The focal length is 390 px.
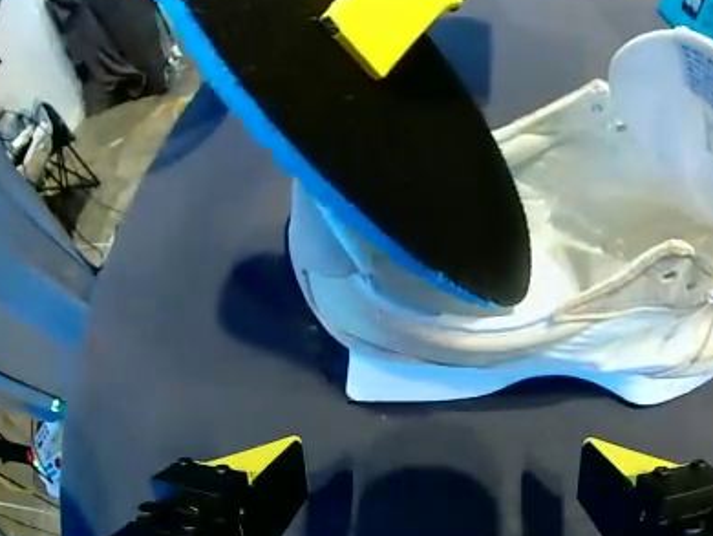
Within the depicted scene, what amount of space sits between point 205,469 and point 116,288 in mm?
249

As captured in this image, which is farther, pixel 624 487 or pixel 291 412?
pixel 291 412

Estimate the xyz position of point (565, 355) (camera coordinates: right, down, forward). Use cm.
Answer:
(7.4, 3.1, 12.0)

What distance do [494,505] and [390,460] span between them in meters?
0.056

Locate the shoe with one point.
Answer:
(604, 275)

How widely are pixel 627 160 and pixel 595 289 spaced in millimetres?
70

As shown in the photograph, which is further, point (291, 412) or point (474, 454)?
point (291, 412)

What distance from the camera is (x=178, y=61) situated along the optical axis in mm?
2097

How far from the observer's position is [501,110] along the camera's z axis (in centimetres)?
28.0

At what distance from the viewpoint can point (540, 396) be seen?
17.0 centimetres

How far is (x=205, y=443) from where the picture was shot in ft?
0.634

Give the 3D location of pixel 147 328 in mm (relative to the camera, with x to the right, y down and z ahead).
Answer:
(-150, 37, 240)

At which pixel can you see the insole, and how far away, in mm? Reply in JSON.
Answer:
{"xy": [328, 96], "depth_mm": 72}

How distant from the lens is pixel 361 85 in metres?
0.080

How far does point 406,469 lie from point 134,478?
176mm

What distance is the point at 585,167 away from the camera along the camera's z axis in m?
0.140

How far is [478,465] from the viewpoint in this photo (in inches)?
6.33

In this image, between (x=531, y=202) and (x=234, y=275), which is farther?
(x=234, y=275)

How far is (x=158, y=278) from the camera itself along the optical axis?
260 millimetres
